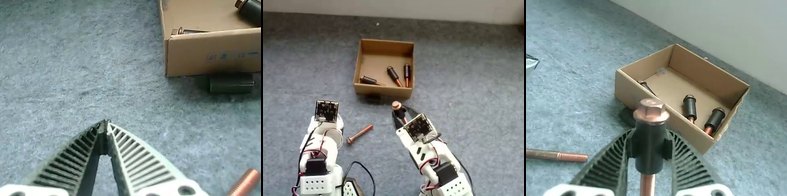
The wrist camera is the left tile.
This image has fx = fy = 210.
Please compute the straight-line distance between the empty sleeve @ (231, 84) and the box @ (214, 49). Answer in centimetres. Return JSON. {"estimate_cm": 3.2}
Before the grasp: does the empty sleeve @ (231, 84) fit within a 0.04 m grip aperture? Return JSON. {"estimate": true}
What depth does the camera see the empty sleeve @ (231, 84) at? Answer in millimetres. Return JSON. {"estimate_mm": 179}
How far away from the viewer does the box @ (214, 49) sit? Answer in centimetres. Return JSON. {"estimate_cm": 17.6}
